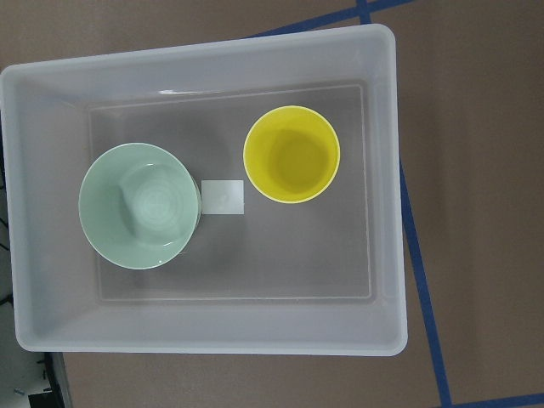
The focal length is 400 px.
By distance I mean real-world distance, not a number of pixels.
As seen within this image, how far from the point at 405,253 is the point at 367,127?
0.413 feet

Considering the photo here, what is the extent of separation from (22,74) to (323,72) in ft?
0.850

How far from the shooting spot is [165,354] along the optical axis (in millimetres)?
420

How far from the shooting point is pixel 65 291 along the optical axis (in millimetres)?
387

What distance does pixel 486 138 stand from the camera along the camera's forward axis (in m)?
0.363

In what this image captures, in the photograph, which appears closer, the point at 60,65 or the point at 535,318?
the point at 60,65

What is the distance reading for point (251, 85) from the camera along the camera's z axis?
1.281 ft

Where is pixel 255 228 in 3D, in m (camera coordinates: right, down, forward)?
(-0.017, 0.022, 0.400)

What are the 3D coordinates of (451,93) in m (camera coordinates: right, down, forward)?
(0.166, -0.104, 0.366)

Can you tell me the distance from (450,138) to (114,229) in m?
0.339

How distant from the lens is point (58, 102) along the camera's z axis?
38.5 cm

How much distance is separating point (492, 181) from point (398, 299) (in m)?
0.159

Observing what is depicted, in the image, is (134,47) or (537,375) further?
(134,47)

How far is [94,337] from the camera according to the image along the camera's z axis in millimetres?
353

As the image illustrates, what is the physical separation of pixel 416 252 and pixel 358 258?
55mm

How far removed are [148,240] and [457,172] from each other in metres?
0.312

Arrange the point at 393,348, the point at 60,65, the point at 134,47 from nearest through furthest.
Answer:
the point at 393,348
the point at 60,65
the point at 134,47

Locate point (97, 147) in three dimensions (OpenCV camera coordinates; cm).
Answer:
(-18.8, -6.3, 42.4)

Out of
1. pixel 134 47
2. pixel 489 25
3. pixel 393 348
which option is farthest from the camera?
pixel 134 47

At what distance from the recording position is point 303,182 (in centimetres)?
38.4

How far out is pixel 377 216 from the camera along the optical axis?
14.76 inches

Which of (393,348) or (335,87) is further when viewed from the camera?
(335,87)

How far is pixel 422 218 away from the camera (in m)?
0.374
